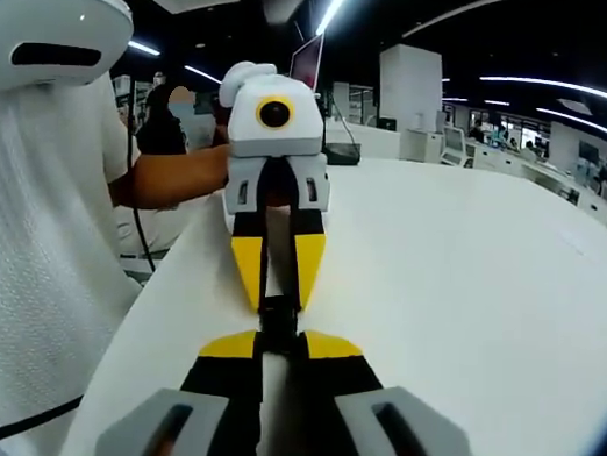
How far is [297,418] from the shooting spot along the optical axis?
0.08 metres

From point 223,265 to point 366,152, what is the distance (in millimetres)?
2074

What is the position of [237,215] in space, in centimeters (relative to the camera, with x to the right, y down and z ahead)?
(-4.5, -0.8, 16.4)

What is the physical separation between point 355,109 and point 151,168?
231.10 inches

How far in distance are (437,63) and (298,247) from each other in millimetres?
5433

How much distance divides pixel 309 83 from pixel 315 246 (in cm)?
78.9

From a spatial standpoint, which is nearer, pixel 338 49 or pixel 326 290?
pixel 326 290

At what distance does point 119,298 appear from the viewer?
0.573 feet

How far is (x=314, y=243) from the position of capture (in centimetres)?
16.0

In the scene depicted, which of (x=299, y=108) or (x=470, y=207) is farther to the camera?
(x=470, y=207)

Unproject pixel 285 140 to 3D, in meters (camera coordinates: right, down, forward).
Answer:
(-0.012, -0.062, 0.166)

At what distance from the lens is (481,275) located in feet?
0.58

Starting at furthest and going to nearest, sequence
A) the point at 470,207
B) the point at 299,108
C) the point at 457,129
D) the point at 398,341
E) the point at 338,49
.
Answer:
the point at 338,49 > the point at 457,129 > the point at 470,207 > the point at 299,108 > the point at 398,341

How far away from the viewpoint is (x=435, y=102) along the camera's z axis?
3.86 m

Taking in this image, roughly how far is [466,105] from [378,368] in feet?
20.29

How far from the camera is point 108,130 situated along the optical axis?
0.23 meters

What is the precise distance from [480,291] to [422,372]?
0.337 ft

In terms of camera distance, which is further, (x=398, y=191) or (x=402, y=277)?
(x=398, y=191)

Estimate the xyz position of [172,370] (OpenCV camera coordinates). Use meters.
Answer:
(-0.065, 0.073, 0.096)

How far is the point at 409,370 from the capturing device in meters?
0.11

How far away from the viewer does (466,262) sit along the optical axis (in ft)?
0.65

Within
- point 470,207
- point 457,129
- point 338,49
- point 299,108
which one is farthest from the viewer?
point 338,49

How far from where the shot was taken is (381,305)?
0.15 meters
